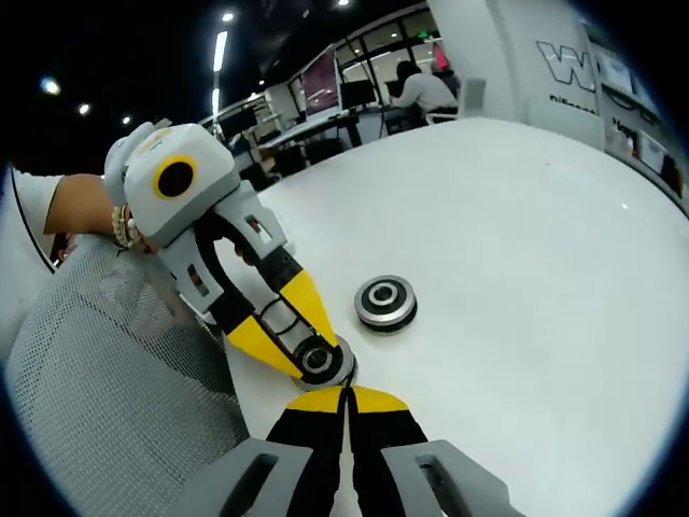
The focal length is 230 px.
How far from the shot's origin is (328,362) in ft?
0.421

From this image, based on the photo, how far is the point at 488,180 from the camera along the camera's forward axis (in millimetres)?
277

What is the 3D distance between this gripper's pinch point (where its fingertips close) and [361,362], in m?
0.019

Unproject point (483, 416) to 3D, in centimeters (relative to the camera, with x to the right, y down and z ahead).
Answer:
(7.7, 8.1, 9.3)

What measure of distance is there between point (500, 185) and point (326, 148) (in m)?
2.358

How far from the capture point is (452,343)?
0.134 m

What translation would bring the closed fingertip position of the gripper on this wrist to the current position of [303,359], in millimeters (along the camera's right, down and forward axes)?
(-32, -8, 8)

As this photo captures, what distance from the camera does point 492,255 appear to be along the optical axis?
17.6cm

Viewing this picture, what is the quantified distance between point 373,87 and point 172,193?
9.584 ft

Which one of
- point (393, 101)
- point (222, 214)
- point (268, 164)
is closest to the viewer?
point (222, 214)

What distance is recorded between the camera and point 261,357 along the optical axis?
0.382 feet

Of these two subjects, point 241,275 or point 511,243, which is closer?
point 511,243

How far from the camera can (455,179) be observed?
298 mm

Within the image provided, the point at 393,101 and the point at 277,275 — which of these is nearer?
the point at 277,275

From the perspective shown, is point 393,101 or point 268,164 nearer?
point 393,101

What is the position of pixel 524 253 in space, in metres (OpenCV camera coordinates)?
(0.165, -0.018, 0.164)

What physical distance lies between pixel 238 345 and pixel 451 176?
1.170 feet

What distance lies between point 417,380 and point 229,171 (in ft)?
0.575

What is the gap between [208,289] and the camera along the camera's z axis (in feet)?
0.400

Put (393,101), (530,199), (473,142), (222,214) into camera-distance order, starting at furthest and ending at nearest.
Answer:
(393,101) > (473,142) > (530,199) > (222,214)

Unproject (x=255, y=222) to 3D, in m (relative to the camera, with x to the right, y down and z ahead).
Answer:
(-0.064, -0.035, 0.147)

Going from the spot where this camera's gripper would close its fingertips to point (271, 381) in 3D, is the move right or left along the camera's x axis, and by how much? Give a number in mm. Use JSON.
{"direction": "left", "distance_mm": 60}

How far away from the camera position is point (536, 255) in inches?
6.22

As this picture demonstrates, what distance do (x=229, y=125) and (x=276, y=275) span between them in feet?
11.212

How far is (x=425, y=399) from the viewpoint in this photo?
0.113m

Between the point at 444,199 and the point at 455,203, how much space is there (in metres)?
0.018

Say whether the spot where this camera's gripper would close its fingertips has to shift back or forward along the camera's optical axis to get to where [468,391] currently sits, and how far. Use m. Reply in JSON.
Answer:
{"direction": "back", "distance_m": 0.018}
